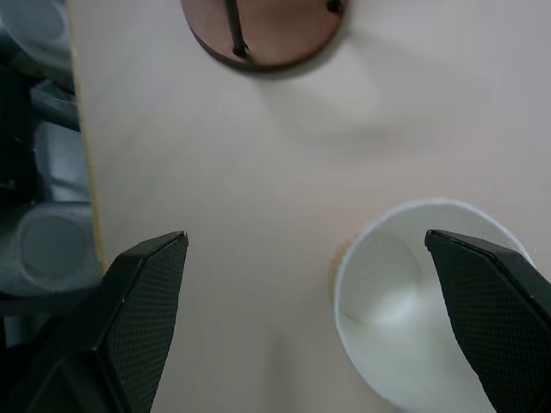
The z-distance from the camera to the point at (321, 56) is 219 mm.
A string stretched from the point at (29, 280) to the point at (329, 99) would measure 320 mm.
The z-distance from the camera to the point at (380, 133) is 215 mm.
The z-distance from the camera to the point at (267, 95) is 217 mm.
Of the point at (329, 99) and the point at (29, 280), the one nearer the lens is the point at (329, 99).
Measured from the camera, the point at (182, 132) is 215 mm away.
